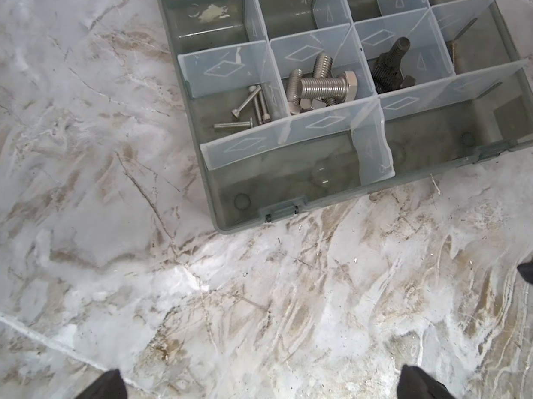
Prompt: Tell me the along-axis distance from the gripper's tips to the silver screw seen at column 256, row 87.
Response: 239 millimeters

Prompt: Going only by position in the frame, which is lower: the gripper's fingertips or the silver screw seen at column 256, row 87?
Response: the gripper's fingertips

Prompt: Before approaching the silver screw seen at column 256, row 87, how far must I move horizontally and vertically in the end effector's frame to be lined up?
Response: left by 3 millimeters, up by 72 millimeters

